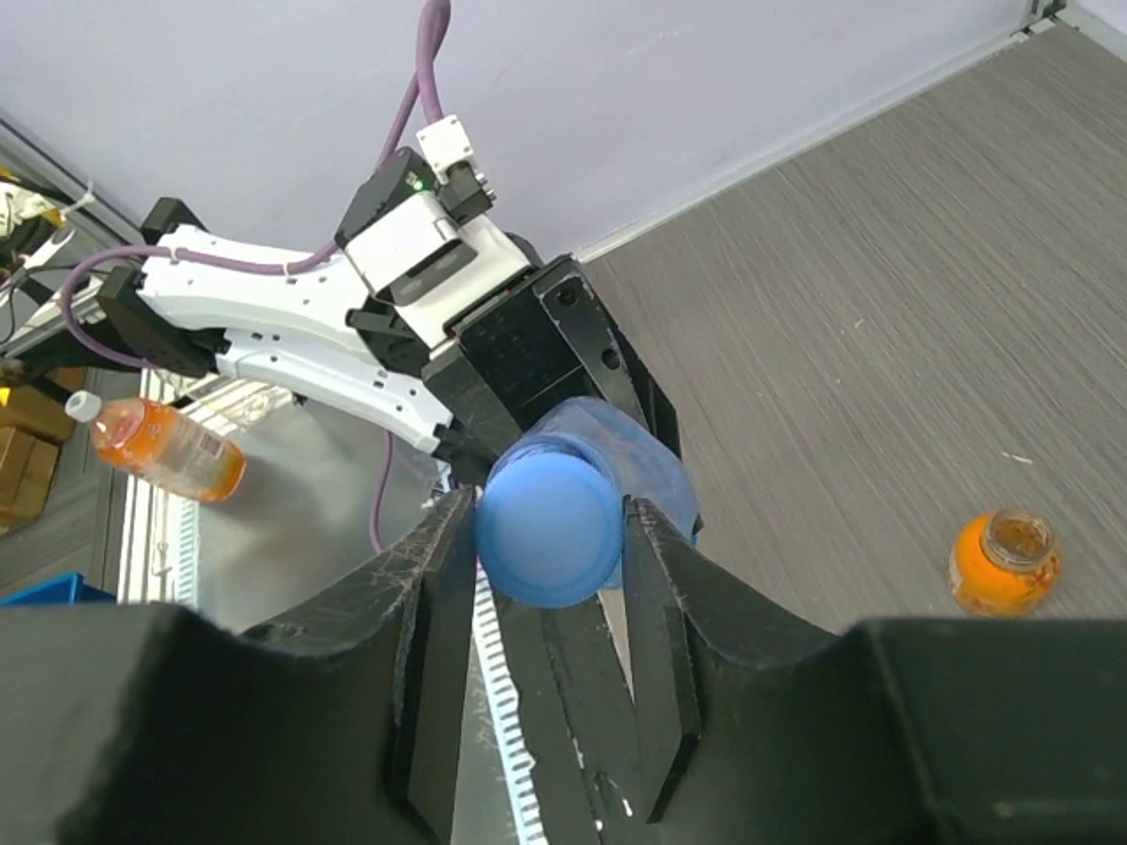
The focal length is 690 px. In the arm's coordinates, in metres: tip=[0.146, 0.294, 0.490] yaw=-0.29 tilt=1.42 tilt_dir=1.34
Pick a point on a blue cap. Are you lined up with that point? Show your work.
Blue cap: at (550, 514)
Where the gripper would land, going straight down: (553, 504)
Error right in the image ≈ 0.003 m
Error up in the image ≈ -0.007 m
Image right, in the arm's axes = (cos(yaw), sin(yaw)) = (cos(-0.29), sin(-0.29)) = (0.958, -0.286)
Image up, in the arm's axes = (-sin(yaw), cos(yaw)) = (0.286, 0.958)
Move = error right × image right + error up × image up = 0.003 × (0.958, -0.286) + (-0.007) × (0.286, 0.958) = (0.001, -0.008) m
Goal = tip + move = (0.146, 0.294) + (0.001, -0.008) = (0.147, 0.286) m
Length of the move = √(0.001² + (-0.008)²) = 0.008 m
Lined up (within 0.02 m)? 0.008 < 0.02, so yes
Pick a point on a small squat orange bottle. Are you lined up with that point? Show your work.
Small squat orange bottle: at (1004, 571)
Where the gripper would land, going straight down: (553, 504)
Error right in the image ≈ 0.171 m
Error up in the image ≈ 0.087 m (as if seen from straight overhead; perspective puts the point's pixel below the landing spot)
Image right, in the arm's axes = (cos(yaw), sin(yaw)) = (cos(-0.29), sin(-0.29)) = (0.958, -0.286)
Image up, in the arm's axes = (-sin(yaw), cos(yaw)) = (0.286, 0.958)
Move = error right × image right + error up × image up = 0.171 × (0.958, -0.286) + 0.087 × (0.286, 0.958) = (0.189, 0.034) m
Goal = tip + move = (0.146, 0.294) + (0.189, 0.034) = (0.335, 0.328) m
Length of the move = √(0.189² + 0.034²) = 0.192 m
Lined up (within 0.02 m)? 0.192 ≥ 0.02, so no
